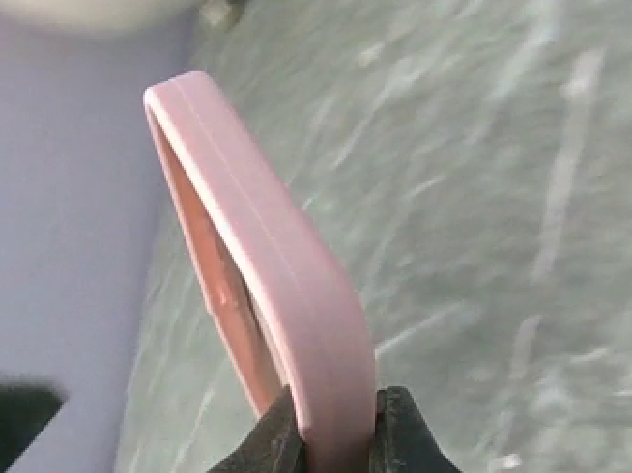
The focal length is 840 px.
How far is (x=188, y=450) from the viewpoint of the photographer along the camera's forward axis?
2.163 ft

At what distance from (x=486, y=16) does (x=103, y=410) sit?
572mm

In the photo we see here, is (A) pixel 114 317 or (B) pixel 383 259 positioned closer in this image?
(B) pixel 383 259

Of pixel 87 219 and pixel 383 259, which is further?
pixel 87 219

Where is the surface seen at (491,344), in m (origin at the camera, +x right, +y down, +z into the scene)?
(0.079, 0.049, 0.369)

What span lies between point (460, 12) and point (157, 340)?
1.448 feet

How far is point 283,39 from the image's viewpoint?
612mm

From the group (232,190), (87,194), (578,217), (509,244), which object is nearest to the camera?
(232,190)

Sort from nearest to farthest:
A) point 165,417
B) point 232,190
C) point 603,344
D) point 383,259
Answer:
point 232,190 → point 603,344 → point 383,259 → point 165,417

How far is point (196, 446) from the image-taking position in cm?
64.4

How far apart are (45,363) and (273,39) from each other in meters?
0.38

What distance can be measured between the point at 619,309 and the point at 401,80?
207mm

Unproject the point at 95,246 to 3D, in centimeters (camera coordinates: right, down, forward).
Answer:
(-20.1, 1.0, 79.2)

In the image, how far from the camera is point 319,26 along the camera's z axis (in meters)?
0.56

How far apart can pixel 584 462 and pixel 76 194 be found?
22.78 inches

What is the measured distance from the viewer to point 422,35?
1.500ft

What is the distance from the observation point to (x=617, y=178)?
32.1cm

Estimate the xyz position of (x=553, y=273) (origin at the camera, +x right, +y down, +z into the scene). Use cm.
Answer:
(9.9, 1.5, 34.3)

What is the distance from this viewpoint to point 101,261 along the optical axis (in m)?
0.80

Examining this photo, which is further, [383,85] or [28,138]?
[28,138]

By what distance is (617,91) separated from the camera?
12.93 inches

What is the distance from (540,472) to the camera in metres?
0.33

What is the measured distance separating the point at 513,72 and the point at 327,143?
16.7cm
